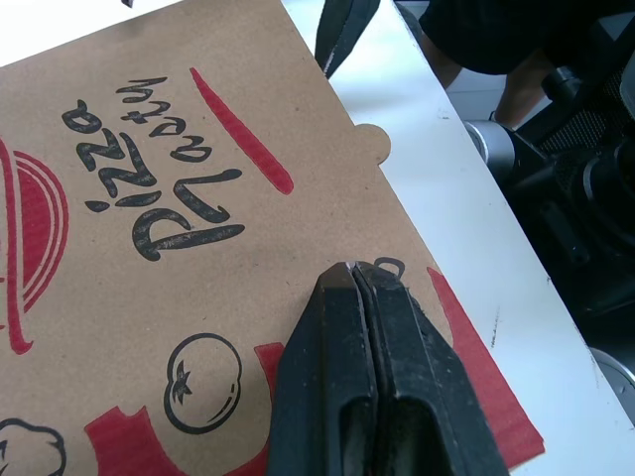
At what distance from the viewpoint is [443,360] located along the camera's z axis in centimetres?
6.4

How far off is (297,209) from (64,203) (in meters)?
0.071

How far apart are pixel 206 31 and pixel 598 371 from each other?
0.249m

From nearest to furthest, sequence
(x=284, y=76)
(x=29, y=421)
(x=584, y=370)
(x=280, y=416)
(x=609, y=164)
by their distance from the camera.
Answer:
1. (x=280, y=416)
2. (x=29, y=421)
3. (x=284, y=76)
4. (x=584, y=370)
5. (x=609, y=164)

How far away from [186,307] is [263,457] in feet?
0.130

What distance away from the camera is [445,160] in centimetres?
25.4

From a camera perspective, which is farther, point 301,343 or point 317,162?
point 317,162

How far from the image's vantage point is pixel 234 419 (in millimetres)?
88

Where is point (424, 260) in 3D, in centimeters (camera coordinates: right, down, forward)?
(2.8, 0.6, 10.6)

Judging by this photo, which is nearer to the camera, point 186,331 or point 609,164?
point 186,331

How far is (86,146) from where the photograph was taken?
4.97 inches

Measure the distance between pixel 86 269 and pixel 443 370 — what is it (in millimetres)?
96

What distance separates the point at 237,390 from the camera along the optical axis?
0.091 meters

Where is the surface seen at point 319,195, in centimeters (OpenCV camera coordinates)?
(0.0, -1.1, 11.2)

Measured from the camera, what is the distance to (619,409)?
0.653 feet

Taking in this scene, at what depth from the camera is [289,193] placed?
113 millimetres

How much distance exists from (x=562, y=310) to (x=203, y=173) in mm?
208

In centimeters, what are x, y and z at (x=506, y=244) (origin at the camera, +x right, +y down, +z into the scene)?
(11.1, 0.5, 23.3)

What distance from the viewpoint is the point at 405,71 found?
28.5 cm

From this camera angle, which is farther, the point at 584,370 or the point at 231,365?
the point at 584,370

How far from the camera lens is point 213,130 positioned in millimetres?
124

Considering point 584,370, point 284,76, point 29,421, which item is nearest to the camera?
point 29,421

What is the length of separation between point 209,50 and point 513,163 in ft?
1.079
